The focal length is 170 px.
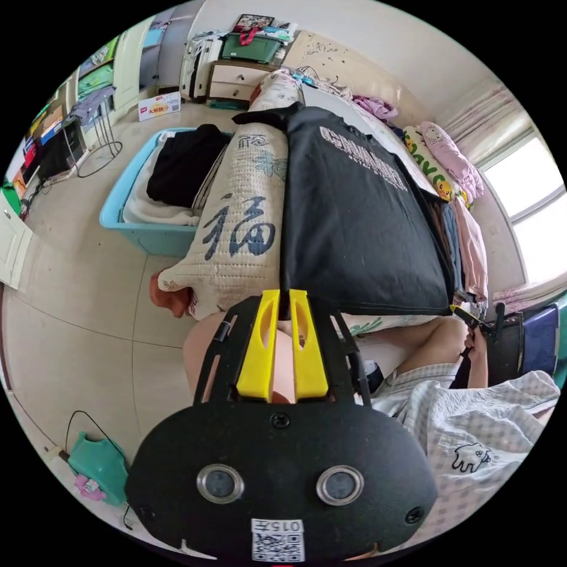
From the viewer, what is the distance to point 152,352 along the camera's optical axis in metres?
0.53

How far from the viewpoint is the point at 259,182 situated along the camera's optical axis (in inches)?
9.89

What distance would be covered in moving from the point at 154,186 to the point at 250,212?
0.48 meters

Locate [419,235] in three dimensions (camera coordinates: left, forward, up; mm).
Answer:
(-435, 423, 156)

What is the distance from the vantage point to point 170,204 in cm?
47.1

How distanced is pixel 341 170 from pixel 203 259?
0.37 m

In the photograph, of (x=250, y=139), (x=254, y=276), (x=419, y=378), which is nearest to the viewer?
(x=254, y=276)

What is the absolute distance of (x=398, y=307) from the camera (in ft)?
1.02

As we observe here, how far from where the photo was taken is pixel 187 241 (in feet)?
1.56

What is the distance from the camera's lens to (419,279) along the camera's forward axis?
0.35m

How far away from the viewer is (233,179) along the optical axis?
253mm

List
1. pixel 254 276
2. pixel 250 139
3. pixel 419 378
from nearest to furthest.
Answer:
pixel 254 276, pixel 250 139, pixel 419 378

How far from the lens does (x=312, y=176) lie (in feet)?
0.94

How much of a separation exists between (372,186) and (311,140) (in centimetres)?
20.3

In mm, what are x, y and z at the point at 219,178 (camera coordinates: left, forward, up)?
(124, 278, 203)

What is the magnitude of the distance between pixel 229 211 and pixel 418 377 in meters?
0.72

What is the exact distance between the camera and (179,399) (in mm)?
504

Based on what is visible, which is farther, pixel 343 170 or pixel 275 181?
pixel 343 170

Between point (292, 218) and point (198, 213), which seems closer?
point (292, 218)

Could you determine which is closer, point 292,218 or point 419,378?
point 292,218

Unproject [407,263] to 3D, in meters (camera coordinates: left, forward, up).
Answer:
(-0.291, 0.334, 0.049)

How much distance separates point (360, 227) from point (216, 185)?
0.926 feet

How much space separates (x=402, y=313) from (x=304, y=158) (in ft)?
1.33
